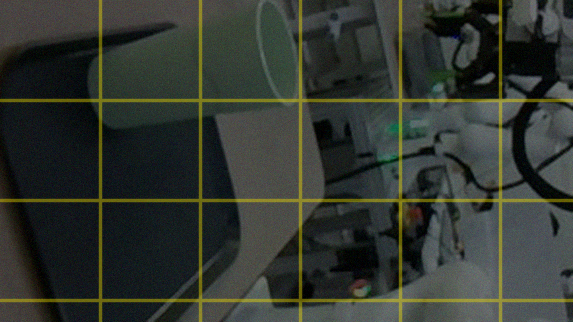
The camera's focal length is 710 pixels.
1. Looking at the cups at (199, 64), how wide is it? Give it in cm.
7.3 cm
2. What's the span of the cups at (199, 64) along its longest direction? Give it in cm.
17.6 cm
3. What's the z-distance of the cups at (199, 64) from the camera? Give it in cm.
52.2 cm
